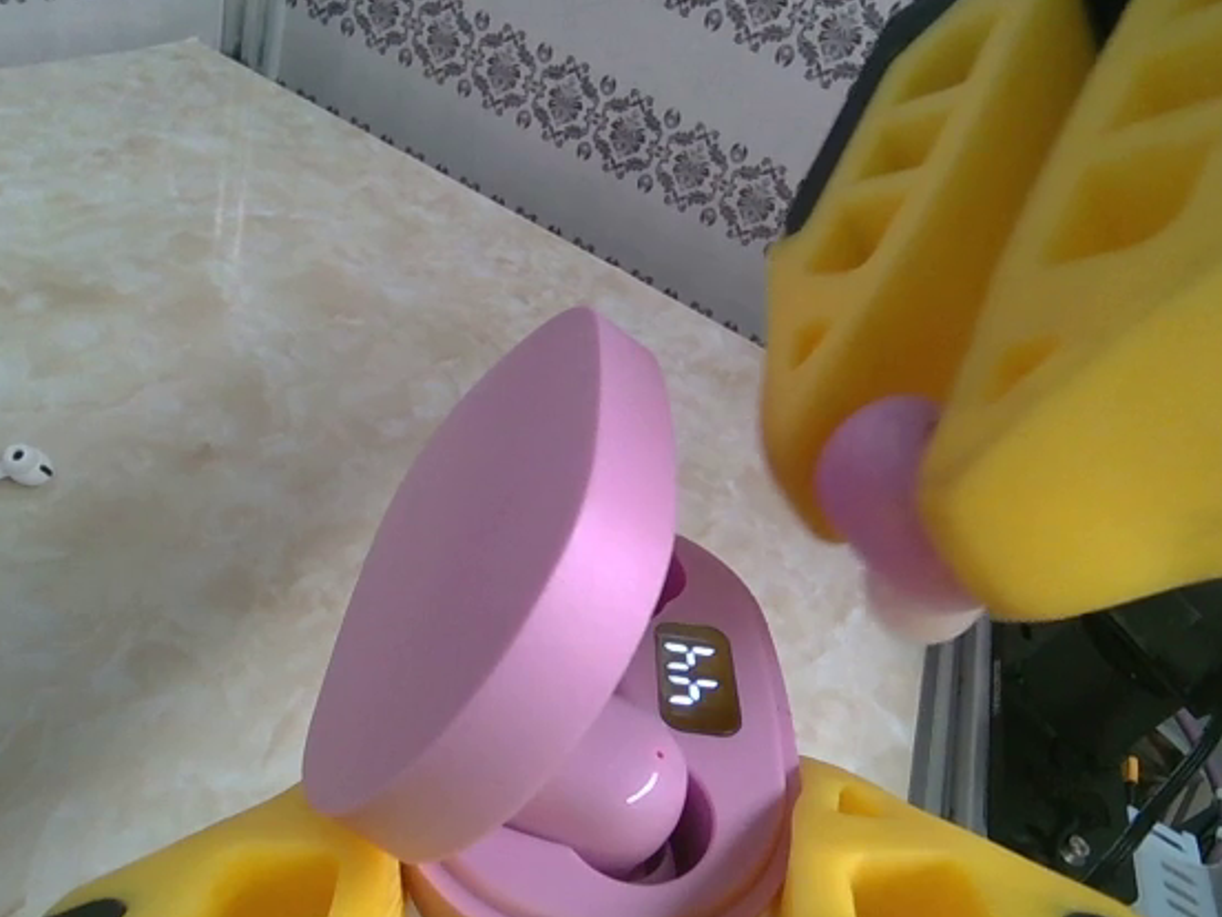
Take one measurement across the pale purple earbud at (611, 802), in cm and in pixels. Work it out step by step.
Actual size: about 1.3 cm
Edges: (572, 850), (670, 732)
Apparent size = sqrt((670 - 572)^2 + (850 - 732)^2) = 153 px
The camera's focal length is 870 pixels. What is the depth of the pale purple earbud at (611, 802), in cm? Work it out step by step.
Distance = focal length * actual size / apparent size = 870 * 1.3 / 153 = 7.4 cm
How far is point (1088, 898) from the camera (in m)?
0.064
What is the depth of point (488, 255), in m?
0.634
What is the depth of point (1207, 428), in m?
0.064
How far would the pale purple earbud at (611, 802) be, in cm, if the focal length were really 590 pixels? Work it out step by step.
Distance = focal length * actual size / apparent size = 590 * 1.3 / 153 = 5.0 cm
